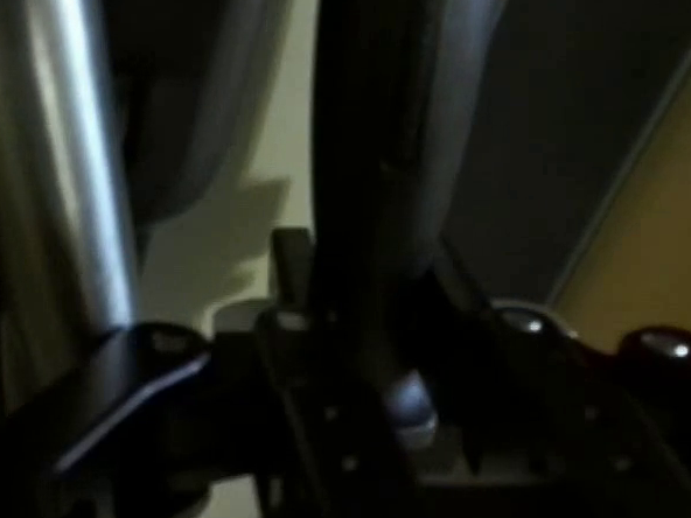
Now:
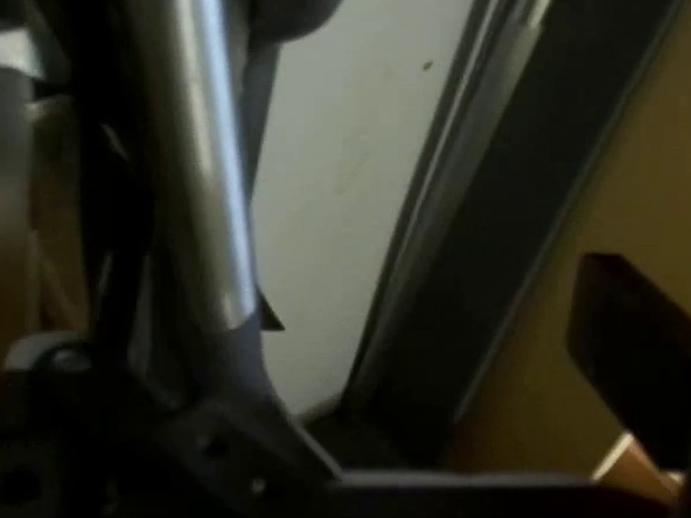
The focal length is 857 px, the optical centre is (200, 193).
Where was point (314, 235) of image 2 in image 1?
hidden
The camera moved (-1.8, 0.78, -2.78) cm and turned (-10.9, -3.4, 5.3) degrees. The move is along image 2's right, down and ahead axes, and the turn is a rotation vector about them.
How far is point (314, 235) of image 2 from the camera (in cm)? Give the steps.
Match in image 1: hidden, so can't triangulate
Depth ≈ 26.4 cm
